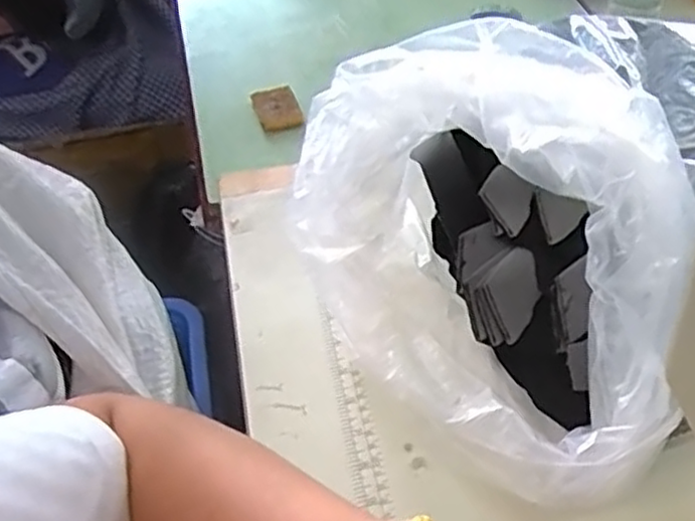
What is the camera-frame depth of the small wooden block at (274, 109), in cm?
80.4
